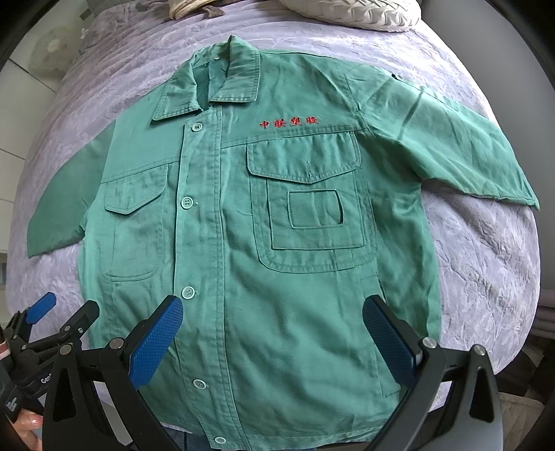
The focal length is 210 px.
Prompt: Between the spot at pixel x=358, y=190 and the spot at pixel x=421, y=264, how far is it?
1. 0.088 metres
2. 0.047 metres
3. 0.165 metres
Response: 1.

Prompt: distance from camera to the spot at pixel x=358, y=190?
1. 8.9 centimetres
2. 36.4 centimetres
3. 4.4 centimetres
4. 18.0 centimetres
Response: 4.

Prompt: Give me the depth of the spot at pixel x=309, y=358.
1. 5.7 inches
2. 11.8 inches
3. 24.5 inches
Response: 1.

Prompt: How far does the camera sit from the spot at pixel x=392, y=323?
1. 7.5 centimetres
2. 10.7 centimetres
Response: 1.

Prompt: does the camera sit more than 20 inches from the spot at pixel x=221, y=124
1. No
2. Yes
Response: 1.

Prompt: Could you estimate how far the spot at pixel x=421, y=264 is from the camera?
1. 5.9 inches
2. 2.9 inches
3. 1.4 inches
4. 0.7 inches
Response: 1.

